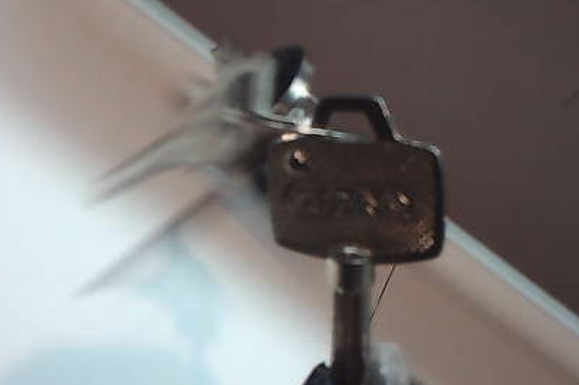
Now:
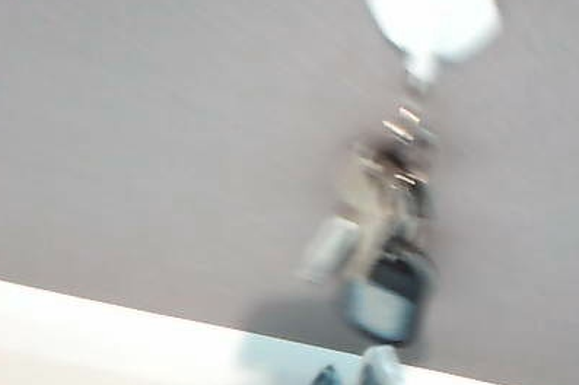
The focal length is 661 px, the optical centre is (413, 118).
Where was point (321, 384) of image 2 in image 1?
on the gripper
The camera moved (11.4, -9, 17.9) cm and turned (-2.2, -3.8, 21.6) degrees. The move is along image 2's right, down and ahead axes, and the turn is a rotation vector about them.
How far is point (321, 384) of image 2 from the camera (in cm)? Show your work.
Match in image 1: it moves with the camera, so can't triangulate
Estimated depth ≈ 8.8 cm
